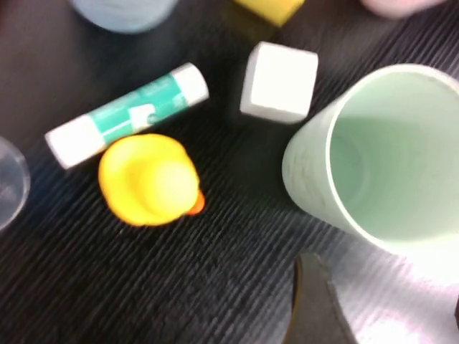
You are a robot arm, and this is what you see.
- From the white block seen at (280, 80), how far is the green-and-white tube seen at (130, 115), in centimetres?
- Roughly 8.0 cm.
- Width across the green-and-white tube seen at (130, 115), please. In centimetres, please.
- About 2.0 cm, judging by the image.
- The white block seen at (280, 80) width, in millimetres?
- Roughly 37 mm.
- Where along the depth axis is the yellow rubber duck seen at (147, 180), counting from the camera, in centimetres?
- Approximately 20.4 cm.
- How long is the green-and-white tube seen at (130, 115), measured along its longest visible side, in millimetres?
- About 86 mm, I think.
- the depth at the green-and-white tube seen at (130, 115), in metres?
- Estimated at 0.226 m.
